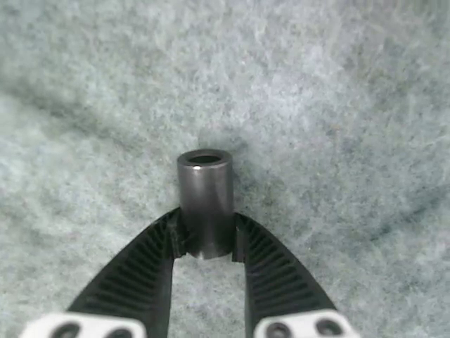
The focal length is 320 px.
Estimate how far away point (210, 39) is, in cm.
10.6
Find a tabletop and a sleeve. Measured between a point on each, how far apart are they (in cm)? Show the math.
Tabletop: pixel (338, 105), depth ≈ 11.5 cm
Sleeve: pixel (206, 189), depth ≈ 10.2 cm
Offset in the image plane ≈ 5.6 cm
Depth offset = 11.5 − 10.2 = 1.3 cm
Straight-line distance = √(offset in the image plane² + depth offset²) = √(5.6² + 1.3²) = 5.7 cm
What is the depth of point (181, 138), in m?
0.113
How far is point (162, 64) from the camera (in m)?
0.107
